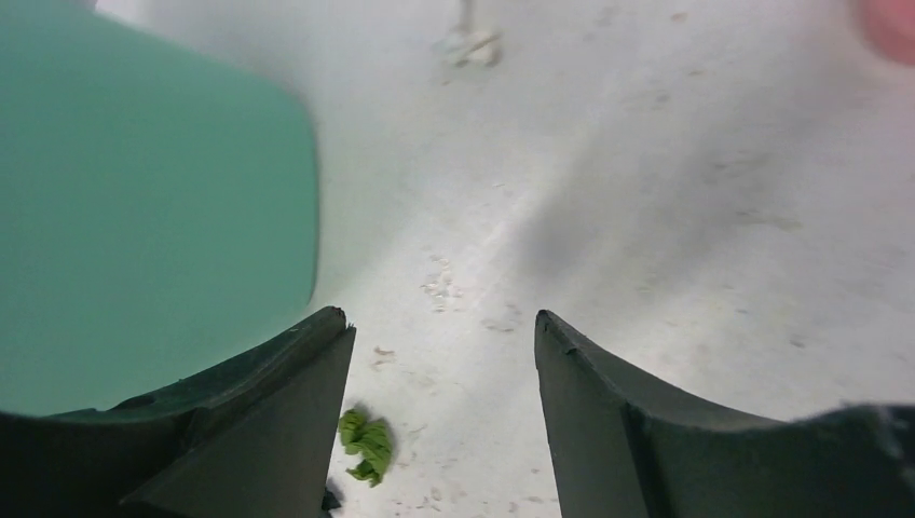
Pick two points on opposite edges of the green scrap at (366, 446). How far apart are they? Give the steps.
Actual span ~ 5.3 cm
Endpoints: (359, 409), (375, 484)
Span in the image = sqrt((375 - 359)**2 + (484 - 409)**2) = 77 px
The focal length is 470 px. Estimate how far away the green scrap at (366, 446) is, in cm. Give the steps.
Depth = focal length * actual span / span in the image = 470 * 5.3 / 77 = 32.4 cm
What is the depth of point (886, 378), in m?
0.240
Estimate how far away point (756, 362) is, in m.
0.257
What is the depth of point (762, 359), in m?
0.256
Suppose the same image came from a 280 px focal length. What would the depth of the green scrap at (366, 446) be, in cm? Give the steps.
Depth = focal length * actual span / span in the image = 280 * 5.3 / 77 = 19.3 cm
